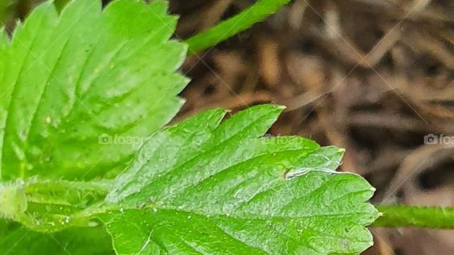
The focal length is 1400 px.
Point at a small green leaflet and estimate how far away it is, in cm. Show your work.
Location: (233, 213)
Endpoints: (101, 217), (373, 210)
Span in pixels = sqrt((373 - 101)**2 + (217 - 210)**2) = 272 px
True span ~ 2.5 cm
Depth = focal length * true span / span in pixels = 1400 * 2.5 / 272 = 12.9 cm
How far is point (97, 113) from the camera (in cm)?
14.8
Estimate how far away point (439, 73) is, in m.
0.196
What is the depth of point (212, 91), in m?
0.190
